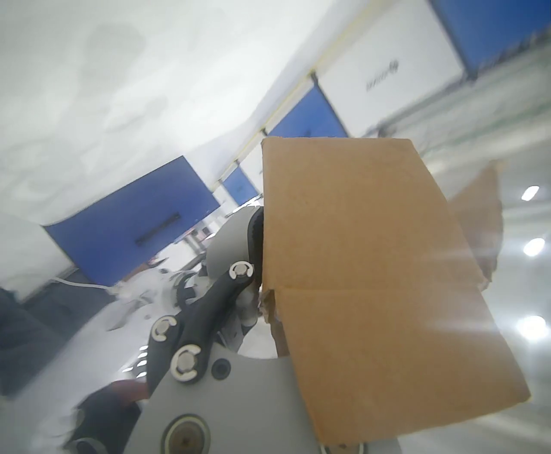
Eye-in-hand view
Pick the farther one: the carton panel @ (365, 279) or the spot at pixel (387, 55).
the spot at pixel (387, 55)
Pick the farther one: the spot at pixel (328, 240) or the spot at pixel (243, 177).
the spot at pixel (243, 177)
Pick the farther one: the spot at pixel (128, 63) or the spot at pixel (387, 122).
the spot at pixel (387, 122)
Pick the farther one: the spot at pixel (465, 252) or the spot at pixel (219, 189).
the spot at pixel (219, 189)
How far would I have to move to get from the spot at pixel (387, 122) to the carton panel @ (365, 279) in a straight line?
126.4 inches
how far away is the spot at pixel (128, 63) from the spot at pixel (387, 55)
116.5 inches
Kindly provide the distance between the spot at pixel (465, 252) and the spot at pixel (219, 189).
235.8 inches
